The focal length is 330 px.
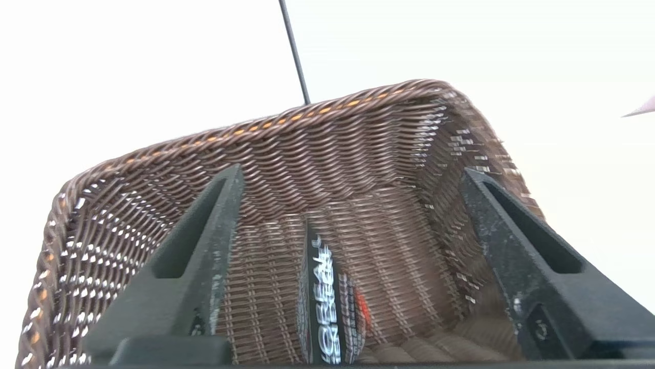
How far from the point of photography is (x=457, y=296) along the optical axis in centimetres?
25.5

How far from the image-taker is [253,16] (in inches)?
7.06

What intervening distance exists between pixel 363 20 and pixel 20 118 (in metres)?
0.22

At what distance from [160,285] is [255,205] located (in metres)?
0.22

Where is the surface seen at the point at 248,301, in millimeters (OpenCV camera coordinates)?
(-64, 93, 268)

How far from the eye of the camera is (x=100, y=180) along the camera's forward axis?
232 millimetres

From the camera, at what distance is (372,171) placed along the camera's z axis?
0.29m

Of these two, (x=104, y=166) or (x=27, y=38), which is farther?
(x=104, y=166)

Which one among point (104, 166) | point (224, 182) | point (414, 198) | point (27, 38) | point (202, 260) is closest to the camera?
point (202, 260)

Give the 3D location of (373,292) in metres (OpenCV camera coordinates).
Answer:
(0.037, 0.084, 0.262)

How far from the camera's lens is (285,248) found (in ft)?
0.95

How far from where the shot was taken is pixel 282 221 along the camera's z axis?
0.987 ft

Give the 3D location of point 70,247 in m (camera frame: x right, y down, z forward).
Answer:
(-0.168, 0.040, 0.214)

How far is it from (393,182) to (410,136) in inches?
2.12

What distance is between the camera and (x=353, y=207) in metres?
0.30

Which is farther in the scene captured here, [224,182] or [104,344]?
[224,182]

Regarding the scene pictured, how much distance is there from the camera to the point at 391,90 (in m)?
0.23

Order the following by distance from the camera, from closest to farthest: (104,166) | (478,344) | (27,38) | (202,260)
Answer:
1. (202,260)
2. (27,38)
3. (478,344)
4. (104,166)

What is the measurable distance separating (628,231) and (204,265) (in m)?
0.34

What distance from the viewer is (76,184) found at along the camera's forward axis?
0.23 meters

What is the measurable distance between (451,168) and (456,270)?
80 mm

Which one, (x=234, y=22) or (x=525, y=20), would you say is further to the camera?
(x=525, y=20)

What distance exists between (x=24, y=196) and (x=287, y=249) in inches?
8.73
